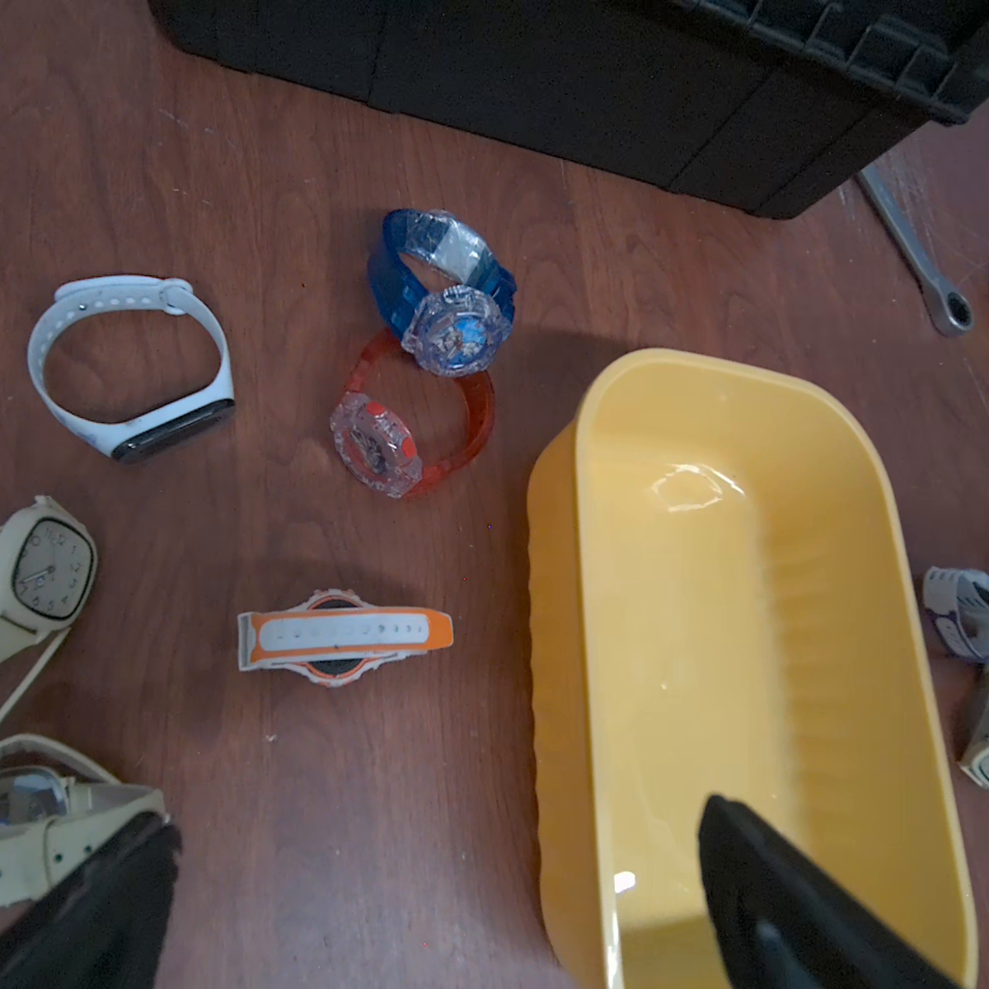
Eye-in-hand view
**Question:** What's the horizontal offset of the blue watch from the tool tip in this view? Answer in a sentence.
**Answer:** Taken left-right from the claw, the blue watch is located 0.1 inches right.

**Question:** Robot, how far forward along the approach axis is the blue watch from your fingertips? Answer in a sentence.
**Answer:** In the gripper's forward direction, the gap from the tips to the blue watch measures 6.3 inches.

